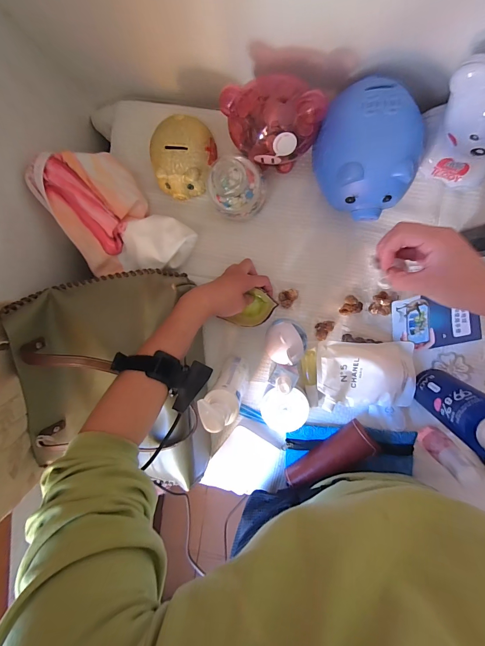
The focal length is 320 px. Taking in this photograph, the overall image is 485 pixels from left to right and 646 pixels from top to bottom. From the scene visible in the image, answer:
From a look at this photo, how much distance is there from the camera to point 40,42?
1.467 ft

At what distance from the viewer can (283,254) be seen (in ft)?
1.733

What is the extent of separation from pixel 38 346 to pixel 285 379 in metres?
0.373

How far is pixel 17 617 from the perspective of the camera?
20.7cm

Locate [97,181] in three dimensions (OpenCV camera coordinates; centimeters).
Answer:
(-21.6, -21.1, 47.3)

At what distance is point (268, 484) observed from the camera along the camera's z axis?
1.853 feet

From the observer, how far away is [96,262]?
1.729 feet

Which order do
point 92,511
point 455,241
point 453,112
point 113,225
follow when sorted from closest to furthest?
point 92,511, point 455,241, point 453,112, point 113,225

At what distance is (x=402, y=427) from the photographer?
52.4 cm

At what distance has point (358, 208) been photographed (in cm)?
43.8

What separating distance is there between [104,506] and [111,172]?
1.469 feet

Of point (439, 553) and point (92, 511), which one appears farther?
point (92, 511)

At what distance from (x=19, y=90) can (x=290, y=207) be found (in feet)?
1.363

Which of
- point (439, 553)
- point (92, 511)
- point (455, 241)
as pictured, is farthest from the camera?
point (455, 241)

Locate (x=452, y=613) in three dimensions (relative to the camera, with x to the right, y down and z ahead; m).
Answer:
(0.124, 0.171, 0.188)

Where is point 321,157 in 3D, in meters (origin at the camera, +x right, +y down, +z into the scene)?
(0.105, -0.222, 0.425)

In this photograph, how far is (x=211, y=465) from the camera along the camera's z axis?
0.564 meters

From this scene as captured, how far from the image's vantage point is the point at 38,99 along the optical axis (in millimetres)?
469

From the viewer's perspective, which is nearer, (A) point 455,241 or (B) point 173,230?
(A) point 455,241

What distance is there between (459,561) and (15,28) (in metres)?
0.732

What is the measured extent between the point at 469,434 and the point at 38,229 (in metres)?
0.676

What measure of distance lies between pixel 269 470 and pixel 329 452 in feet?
0.386

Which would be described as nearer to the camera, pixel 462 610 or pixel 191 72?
pixel 462 610
